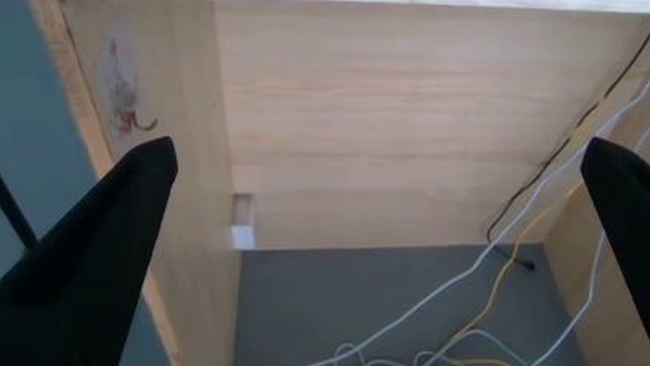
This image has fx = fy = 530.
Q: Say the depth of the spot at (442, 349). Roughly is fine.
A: Approx. 45 in.
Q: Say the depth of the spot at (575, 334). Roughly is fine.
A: Approx. 46 in.
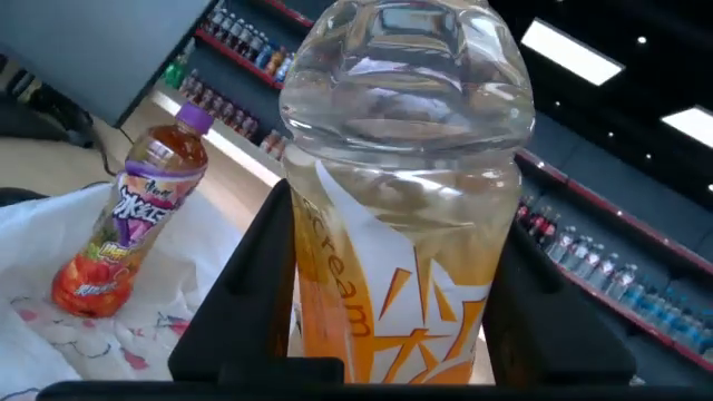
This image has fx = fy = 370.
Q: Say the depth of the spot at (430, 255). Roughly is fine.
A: Approx. 3 in.
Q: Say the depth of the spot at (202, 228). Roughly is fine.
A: Approx. 18 in.
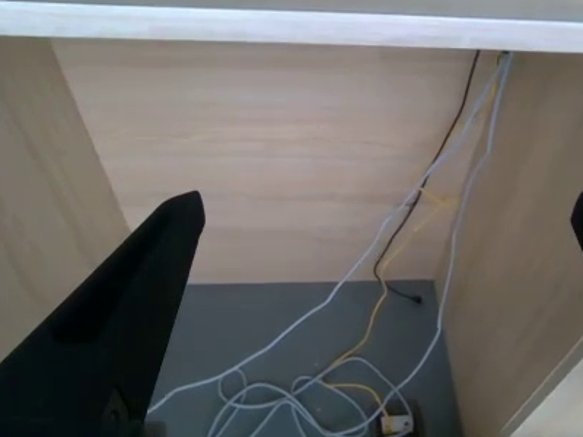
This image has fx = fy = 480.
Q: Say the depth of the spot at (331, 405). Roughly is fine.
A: Approx. 43 in.
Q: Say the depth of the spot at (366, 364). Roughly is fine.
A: Approx. 45 in.
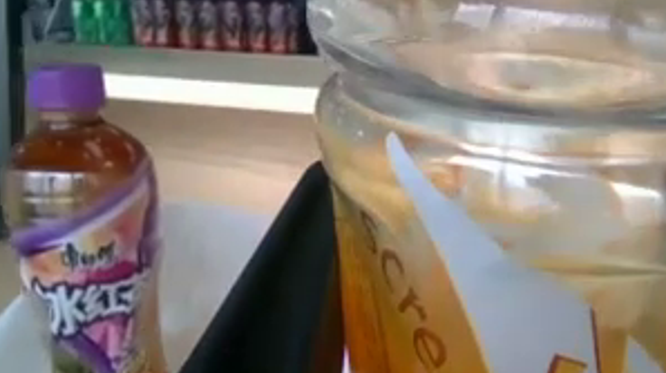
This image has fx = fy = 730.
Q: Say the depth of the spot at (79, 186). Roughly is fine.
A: Approx. 13 in.
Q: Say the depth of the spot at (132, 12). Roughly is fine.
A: Approx. 85 in.
